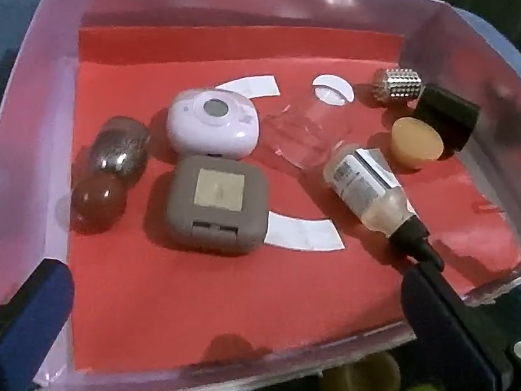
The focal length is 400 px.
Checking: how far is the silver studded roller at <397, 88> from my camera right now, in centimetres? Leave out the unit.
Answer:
26.3
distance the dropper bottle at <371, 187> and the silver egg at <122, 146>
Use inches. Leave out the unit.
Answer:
4.9
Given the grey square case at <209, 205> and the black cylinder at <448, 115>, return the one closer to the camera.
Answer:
grey square case
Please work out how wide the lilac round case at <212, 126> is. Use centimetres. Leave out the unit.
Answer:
5.0
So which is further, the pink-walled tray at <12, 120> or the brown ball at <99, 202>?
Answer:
brown ball
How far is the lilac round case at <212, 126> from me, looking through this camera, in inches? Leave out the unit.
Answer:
8.0
